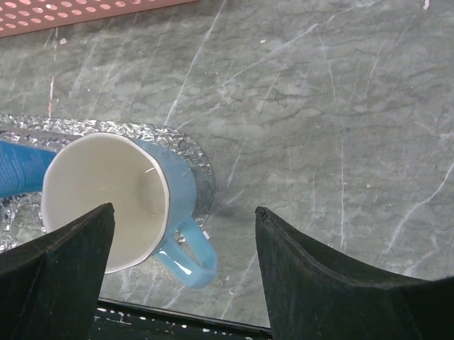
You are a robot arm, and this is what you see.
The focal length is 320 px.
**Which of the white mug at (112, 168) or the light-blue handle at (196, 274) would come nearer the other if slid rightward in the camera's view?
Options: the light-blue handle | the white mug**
the white mug

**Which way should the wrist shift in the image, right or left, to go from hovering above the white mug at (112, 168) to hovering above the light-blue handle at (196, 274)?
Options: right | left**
right

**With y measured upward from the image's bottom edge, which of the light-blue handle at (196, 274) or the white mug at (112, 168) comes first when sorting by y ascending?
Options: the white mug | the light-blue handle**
the light-blue handle

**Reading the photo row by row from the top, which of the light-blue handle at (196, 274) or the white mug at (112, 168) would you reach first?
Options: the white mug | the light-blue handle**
the white mug

